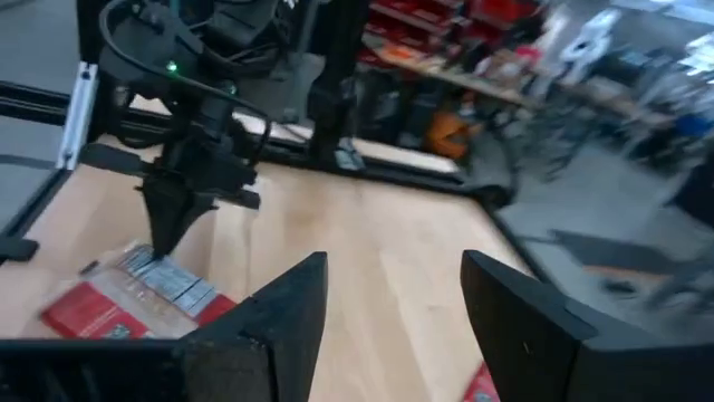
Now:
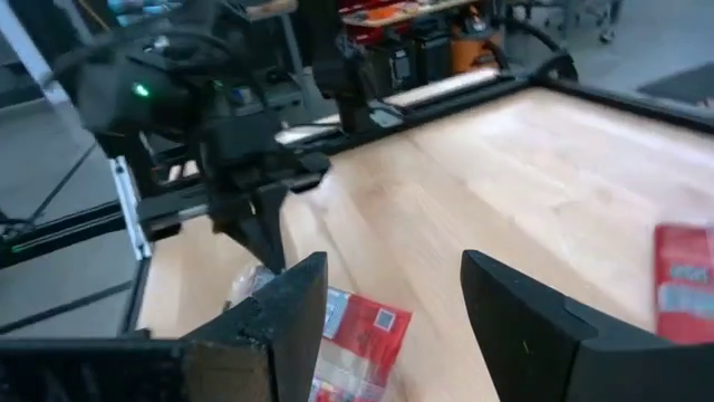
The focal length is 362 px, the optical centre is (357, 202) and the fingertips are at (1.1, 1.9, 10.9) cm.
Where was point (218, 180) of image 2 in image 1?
[172, 171]
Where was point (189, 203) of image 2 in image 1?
[133, 164]
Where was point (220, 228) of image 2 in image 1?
[143, 191]
